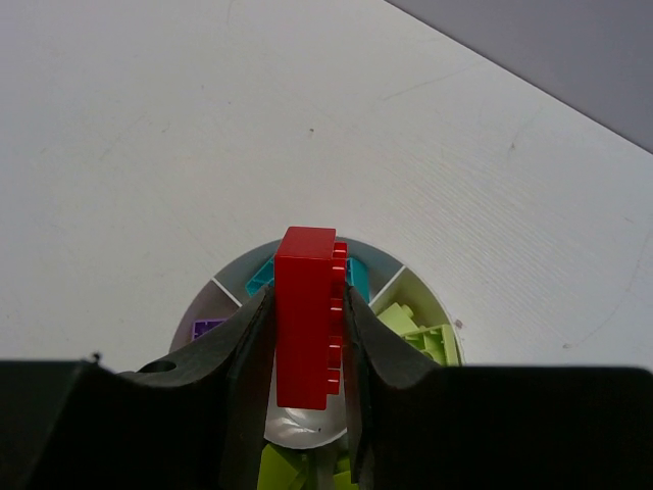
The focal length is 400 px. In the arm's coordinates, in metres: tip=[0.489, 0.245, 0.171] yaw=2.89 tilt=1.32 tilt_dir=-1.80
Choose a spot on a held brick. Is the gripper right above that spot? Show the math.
Held brick: pixel (305, 315)
Where the gripper would land: (309, 295)
Error right in the image ≈ -0.001 m
Error up in the image ≈ -0.009 m
Image right, in the arm's axes = (cos(yaw), sin(yaw)) = (cos(2.89), sin(2.89)) = (-0.969, 0.249)
Image up, in the arm's axes = (-sin(yaw), cos(yaw)) = (-0.249, -0.969)
Move = error right × image right + error up × image up = -0.001 × (-0.969, 0.249) + (-0.009) × (-0.249, -0.969) = (0.003, 0.008) m
New position = tip + move = (0.489, 0.245) + (0.003, 0.008) = (0.492, 0.253) m
Distance to move = √(0.003² + 0.008²) = 0.009 m
Lined up (within 0.02 m)? 0.009 < 0.02, so yes
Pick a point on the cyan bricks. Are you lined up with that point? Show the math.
Cyan bricks: pixel (264, 276)
Where the gripper would land: (309, 295)
Error right in the image ≈ -0.037 m
Error up in the image ≈ 0.038 m
Image right, in the arm's axes = (cos(yaw), sin(yaw)) = (cos(2.89), sin(2.89)) = (-0.969, 0.249)
Image up, in the arm's axes = (-sin(yaw), cos(yaw)) = (-0.249, -0.969)
Move = error right × image right + error up × image up = -0.037 × (-0.969, 0.249) + 0.038 × (-0.249, -0.969) = (0.026, -0.046) m
New position = tip + move = (0.489, 0.245) + (0.026, -0.046) = (0.515, 0.199) m
Distance to move = √(0.026² + (-0.046)²) = 0.053 m
Lined up (within 0.02 m)? 0.053 ≥ 0.02, so no
